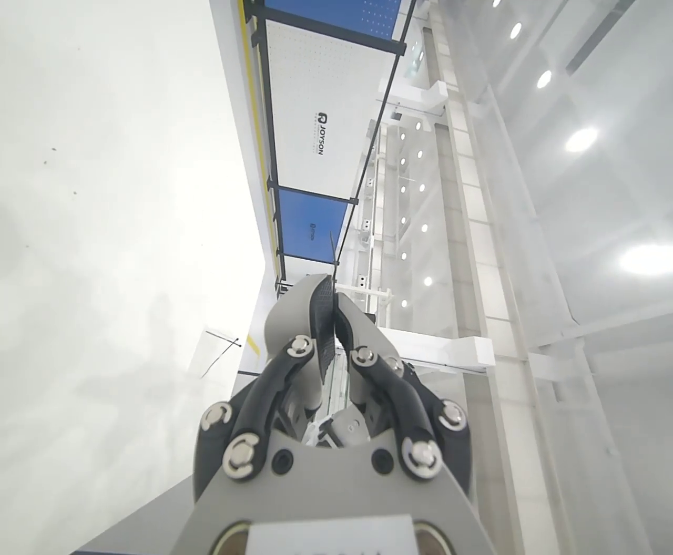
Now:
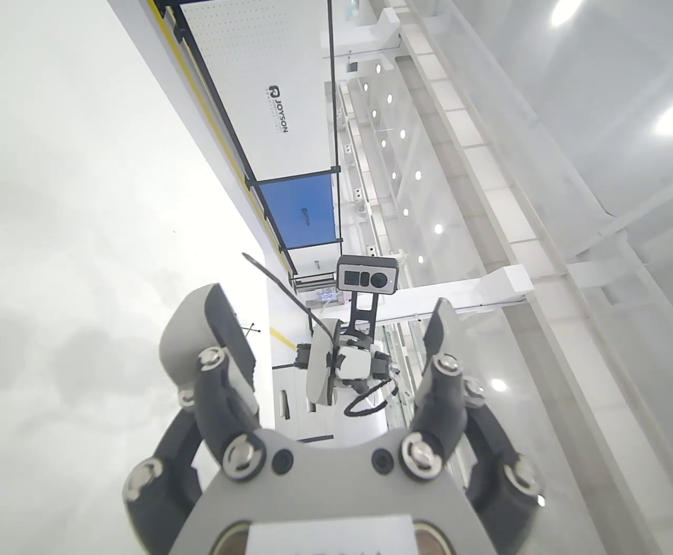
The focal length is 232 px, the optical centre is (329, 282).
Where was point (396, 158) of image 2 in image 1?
[409, 206]
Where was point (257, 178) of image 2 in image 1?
[279, 183]
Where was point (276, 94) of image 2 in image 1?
[323, 121]
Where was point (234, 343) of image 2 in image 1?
moved
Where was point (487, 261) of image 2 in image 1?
[462, 326]
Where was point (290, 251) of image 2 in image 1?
[286, 257]
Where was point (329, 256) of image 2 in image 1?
[321, 274]
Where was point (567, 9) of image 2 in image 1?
[582, 140]
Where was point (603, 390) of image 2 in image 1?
[530, 480]
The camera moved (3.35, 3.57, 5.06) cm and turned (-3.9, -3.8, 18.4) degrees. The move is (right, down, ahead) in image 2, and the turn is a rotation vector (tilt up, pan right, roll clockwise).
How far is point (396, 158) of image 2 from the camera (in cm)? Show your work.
In image 1: (409, 206)
Lens distortion: small
With the camera's turn undone = (409, 206) rotated by (3.9, 3.8, -18.4) degrees = (397, 161)
Shift in y = 161 − 158 = 3 px, too small to triangulate
Estimated depth ≈ 506.8 cm
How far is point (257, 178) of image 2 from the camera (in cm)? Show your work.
In image 1: (279, 183)
Lens distortion: small
With the camera's turn undone = (279, 183) rotated by (3.9, 3.8, -18.4) degrees = (262, 185)
Shift in y = 185 − 178 = 7 px, too small to triangulate
Estimated depth ≈ 207.6 cm
